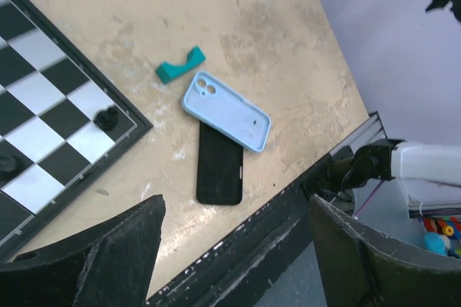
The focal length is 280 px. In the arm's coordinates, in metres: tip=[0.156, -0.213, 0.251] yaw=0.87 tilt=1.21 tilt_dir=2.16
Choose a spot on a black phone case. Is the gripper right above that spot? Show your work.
Black phone case: pixel (219, 167)
Going straight down, the gripper lands at: (126, 219)
Error right in the image ≈ 0.125 m
Error up in the image ≈ 0.082 m
Image right, in the arm's axes = (cos(yaw), sin(yaw)) = (cos(0.87), sin(0.87)) = (0.645, 0.764)
Image up, in the arm's axes = (-sin(yaw), cos(yaw)) = (-0.764, 0.645)
Move = error right × image right + error up × image up = 0.125 × (0.645, 0.764) + 0.082 × (-0.764, 0.645) = (0.018, 0.148) m
Goal = tip + move = (0.156, -0.213) + (0.018, 0.148) = (0.174, -0.065) m
Length of the move = √(0.018² + 0.148²) = 0.149 m
Lined up (within 0.02 m)? 0.149 ≥ 0.02, so no
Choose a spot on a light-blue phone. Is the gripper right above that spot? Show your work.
Light-blue phone: pixel (227, 110)
Going straight down, the gripper lands at: (126, 219)
Error right in the image ≈ 0.131 m
Error up in the image ≈ 0.176 m
Image right, in the arm's axes = (cos(yaw), sin(yaw)) = (cos(0.87), sin(0.87)) = (0.645, 0.764)
Image up, in the arm's axes = (-sin(yaw), cos(yaw)) = (-0.764, 0.645)
Move = error right × image right + error up × image up = 0.131 × (0.645, 0.764) + 0.176 × (-0.764, 0.645) = (-0.050, 0.214) m
Goal = tip + move = (0.156, -0.213) + (-0.050, 0.214) = (0.106, 0.001) m
Length of the move = √((-0.050)² + 0.214²) = 0.220 m
Lined up (within 0.02 m)? 0.220 ≥ 0.02, so no
